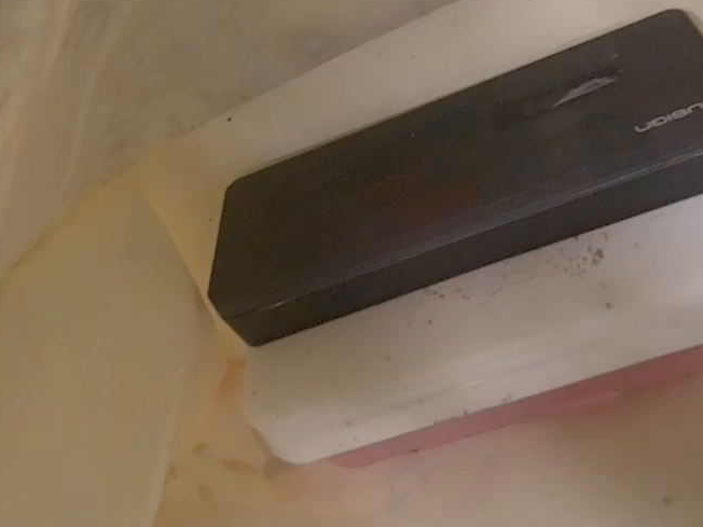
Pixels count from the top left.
viewer distance to pixel (675, 243) (inches): 9.2
distance camera to pixel (690, 112) (inches): 9.0
pixel (675, 243) to pixel (647, 108) straight line (inches): 1.7
